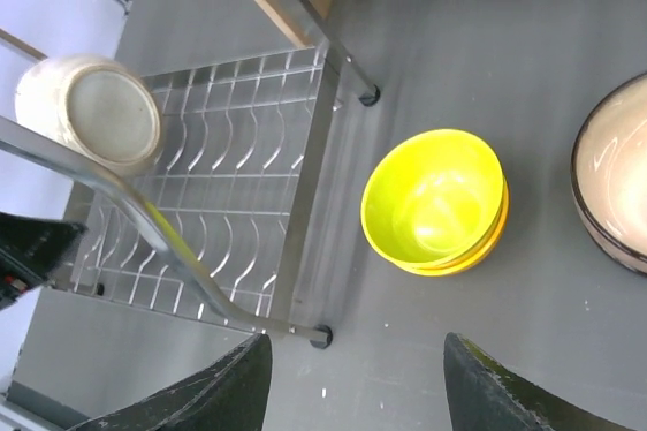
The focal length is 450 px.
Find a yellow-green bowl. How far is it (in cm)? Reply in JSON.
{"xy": [431, 204], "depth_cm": 39.2}
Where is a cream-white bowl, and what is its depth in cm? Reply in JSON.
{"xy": [81, 100], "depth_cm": 47.4}
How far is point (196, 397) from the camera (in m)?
0.09
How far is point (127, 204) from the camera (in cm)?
24.8
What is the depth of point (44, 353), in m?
0.66
